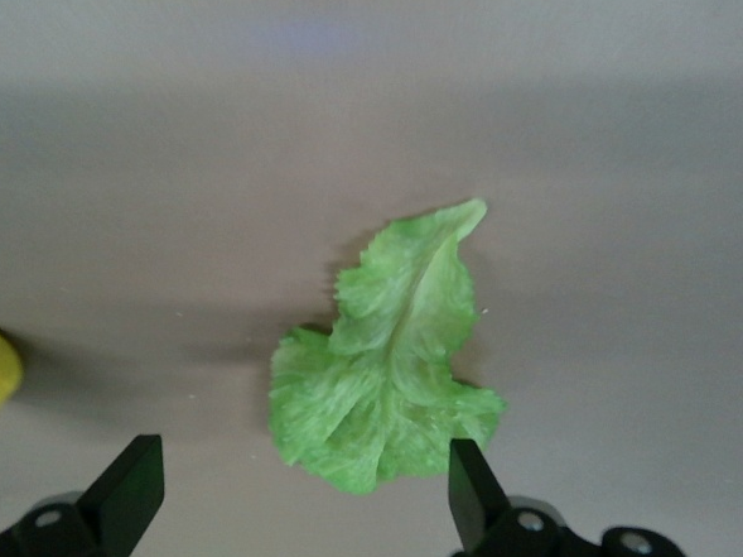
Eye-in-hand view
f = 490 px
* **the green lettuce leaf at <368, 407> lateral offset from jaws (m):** right: 0.025
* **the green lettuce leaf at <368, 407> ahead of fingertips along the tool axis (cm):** 7.9
